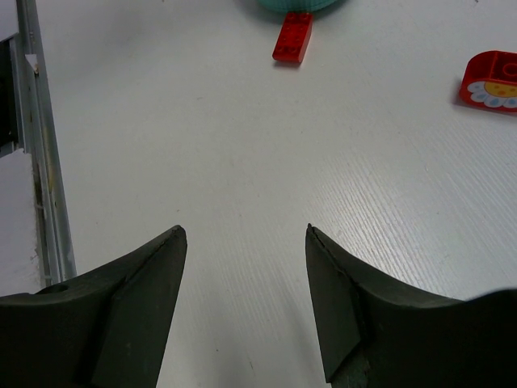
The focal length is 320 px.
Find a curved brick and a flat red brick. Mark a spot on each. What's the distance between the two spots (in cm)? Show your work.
Curved brick: pixel (491, 81), depth ≈ 27.1 cm
Flat red brick: pixel (292, 37), depth ≈ 36.5 cm
Difference across the image ≈ 18.4 cm
Depth difference = 36.5 - 27.1 = 9.4 cm
Total distance = sqrt(difference across the image^2 + depth difference^2) = sqrt(18.4^2 + 9.4^2) = 20.7 cm
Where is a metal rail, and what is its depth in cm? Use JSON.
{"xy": [37, 138], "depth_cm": 43.5}
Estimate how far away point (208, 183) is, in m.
0.349
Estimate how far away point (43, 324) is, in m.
0.052
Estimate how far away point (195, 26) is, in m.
0.435
